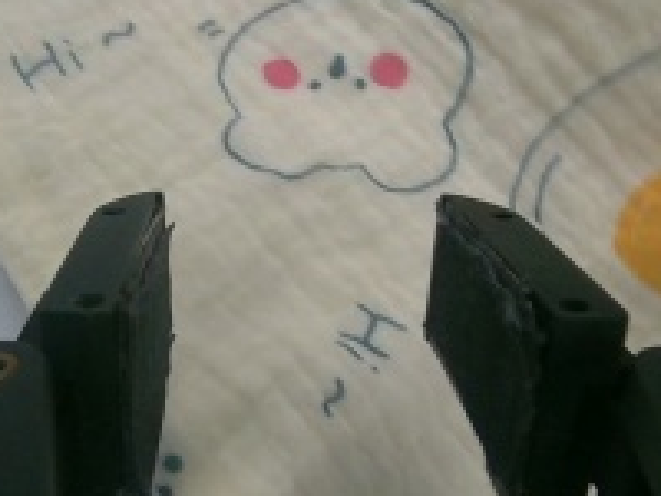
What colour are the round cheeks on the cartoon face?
Pinkish red
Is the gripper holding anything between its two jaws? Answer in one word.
No
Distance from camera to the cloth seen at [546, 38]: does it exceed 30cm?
No.
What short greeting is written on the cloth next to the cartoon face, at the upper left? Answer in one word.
Hi
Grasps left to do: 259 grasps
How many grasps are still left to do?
259 grasps
